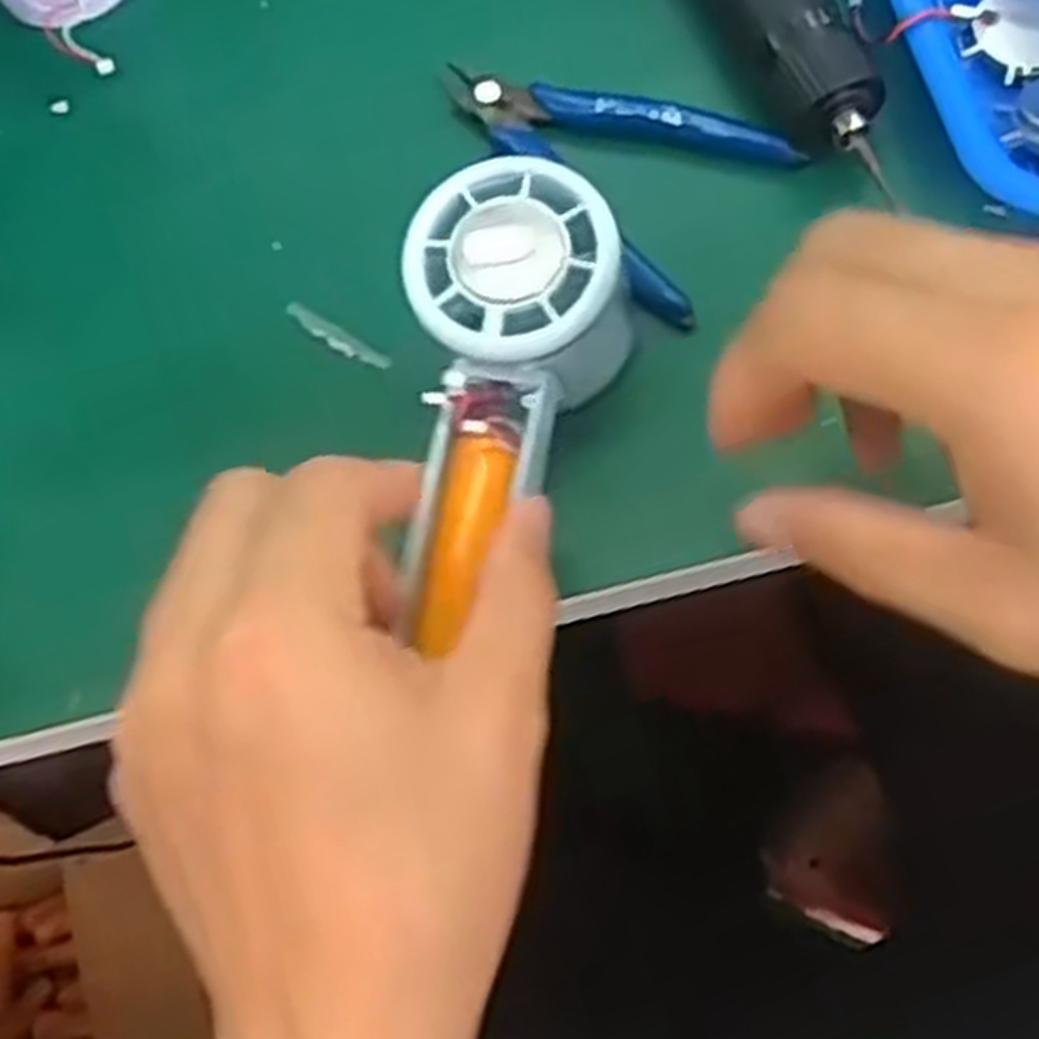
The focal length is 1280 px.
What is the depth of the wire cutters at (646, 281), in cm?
41.6
